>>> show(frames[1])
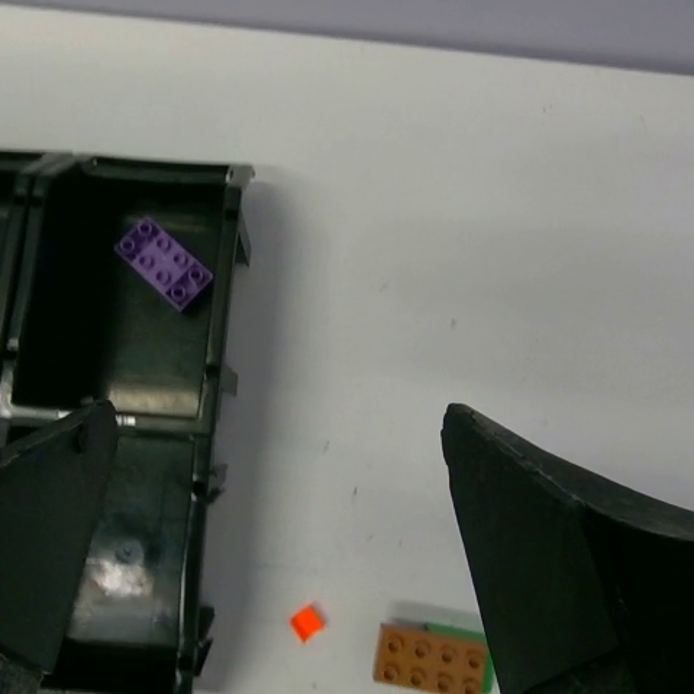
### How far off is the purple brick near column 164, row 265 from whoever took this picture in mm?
374 mm.

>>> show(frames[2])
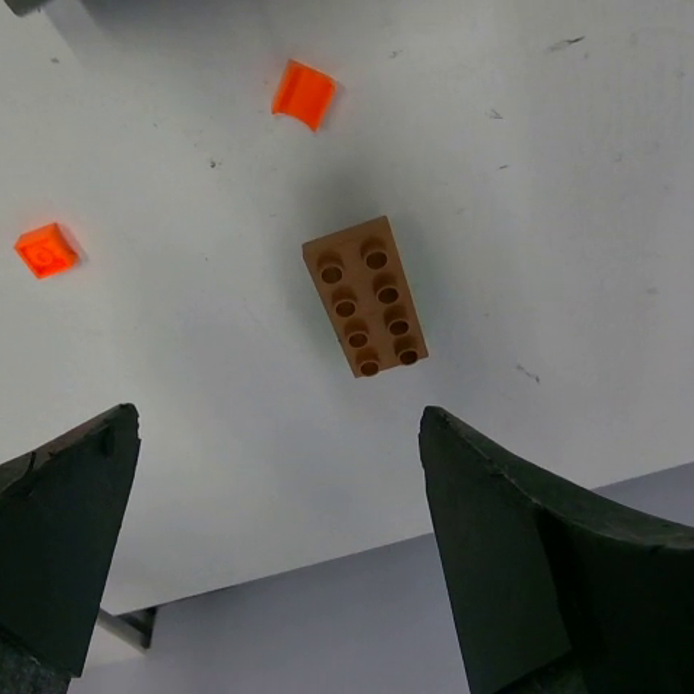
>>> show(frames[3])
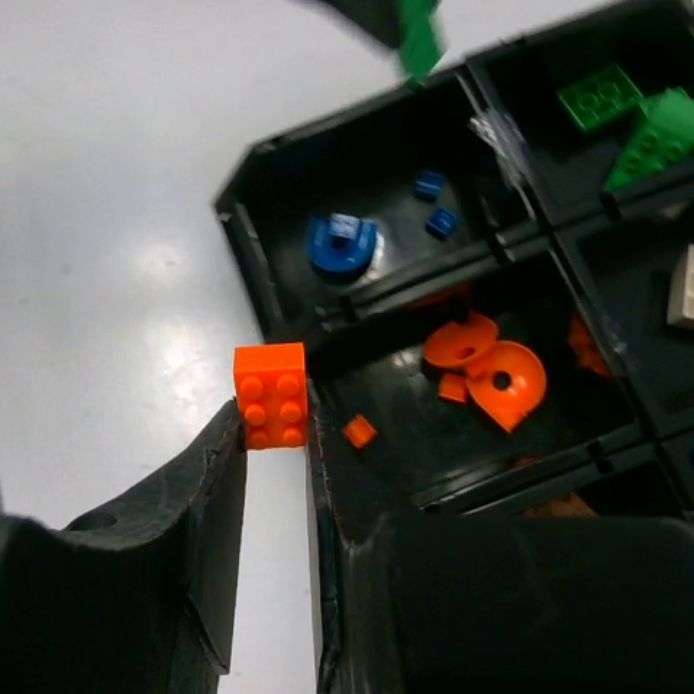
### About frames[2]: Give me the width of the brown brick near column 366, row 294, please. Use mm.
30 mm.

